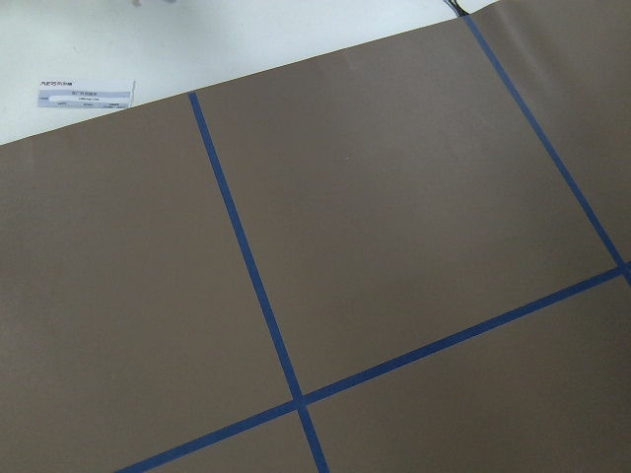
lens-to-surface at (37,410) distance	0.453 m
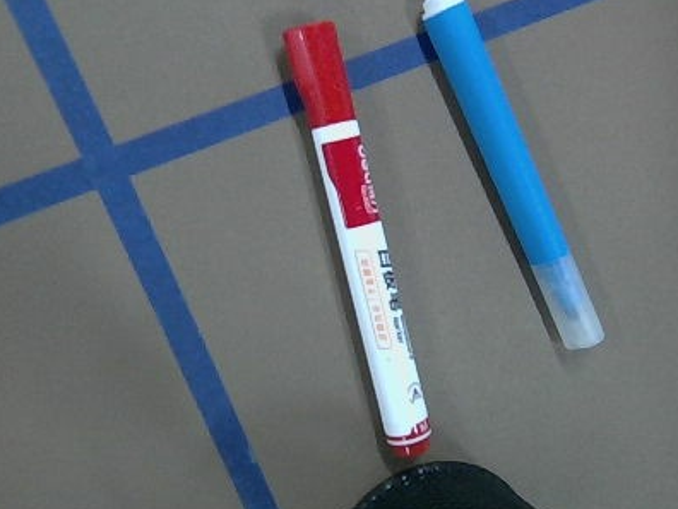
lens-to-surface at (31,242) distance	0.240 m
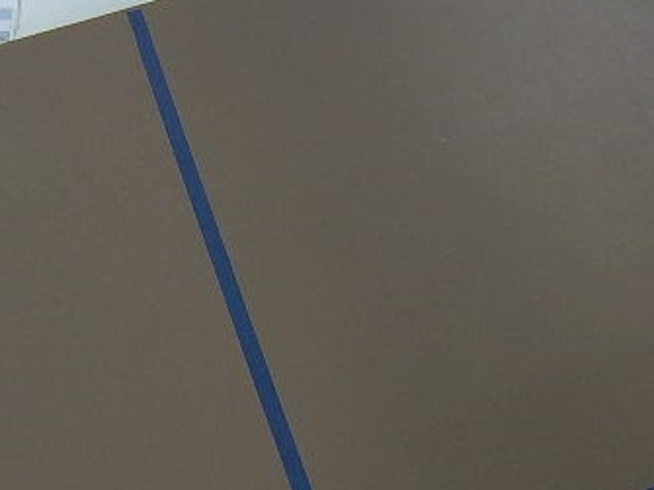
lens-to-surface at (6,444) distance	0.496 m
